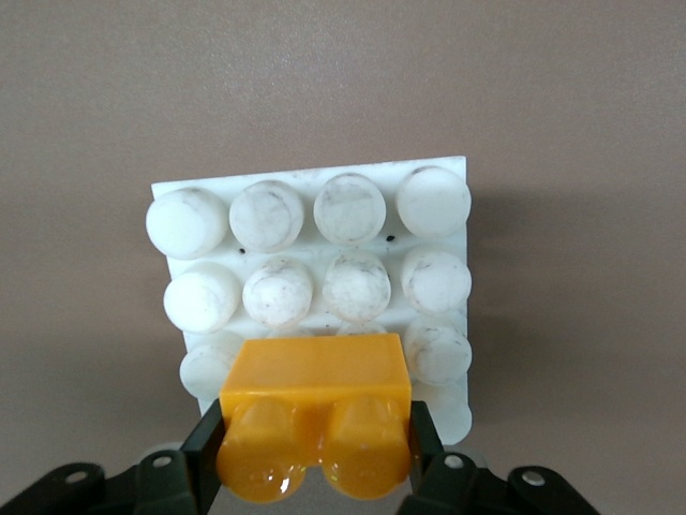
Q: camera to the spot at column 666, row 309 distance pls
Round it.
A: 0.19 m
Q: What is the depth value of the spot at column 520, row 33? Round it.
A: 0.16 m
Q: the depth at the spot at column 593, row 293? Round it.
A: 0.19 m
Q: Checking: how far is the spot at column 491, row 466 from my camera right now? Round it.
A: 0.22 m
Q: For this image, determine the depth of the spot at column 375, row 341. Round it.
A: 0.16 m
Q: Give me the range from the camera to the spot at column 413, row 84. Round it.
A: 0.16 m
